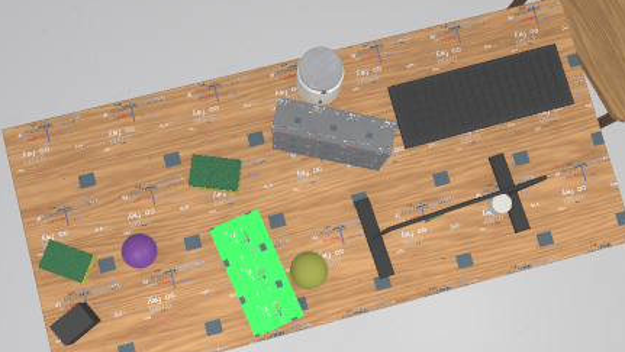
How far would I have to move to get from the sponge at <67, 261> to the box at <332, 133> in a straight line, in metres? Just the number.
0.6
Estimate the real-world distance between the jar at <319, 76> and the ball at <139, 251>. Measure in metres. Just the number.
0.5
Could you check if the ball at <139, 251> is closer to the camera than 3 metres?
yes
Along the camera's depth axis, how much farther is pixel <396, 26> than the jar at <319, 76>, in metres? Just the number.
0.8
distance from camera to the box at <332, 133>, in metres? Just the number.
1.3
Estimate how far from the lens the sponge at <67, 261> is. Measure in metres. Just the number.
1.3
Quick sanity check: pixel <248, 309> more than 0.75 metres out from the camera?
yes
